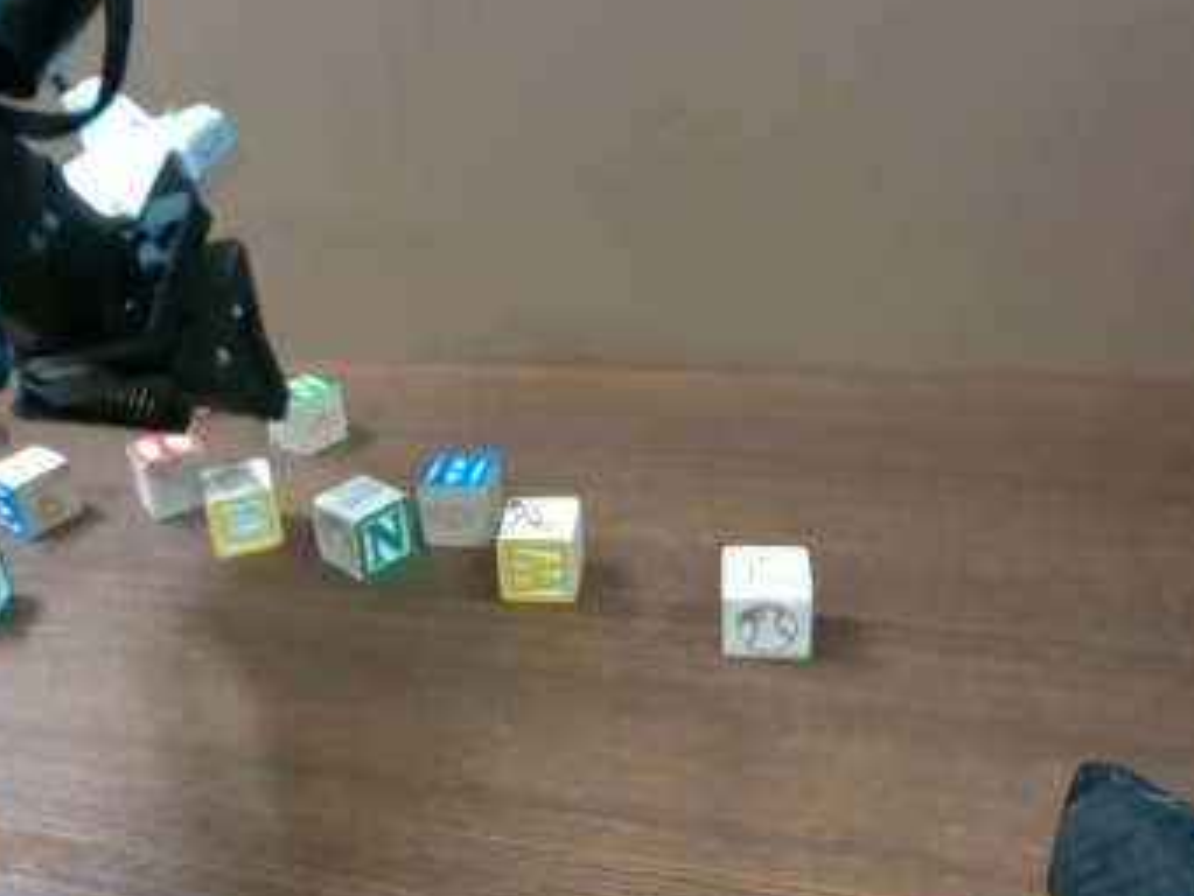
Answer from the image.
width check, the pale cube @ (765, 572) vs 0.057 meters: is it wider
Nope.
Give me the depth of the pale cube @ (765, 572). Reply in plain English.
Roughly 0.398 meters.
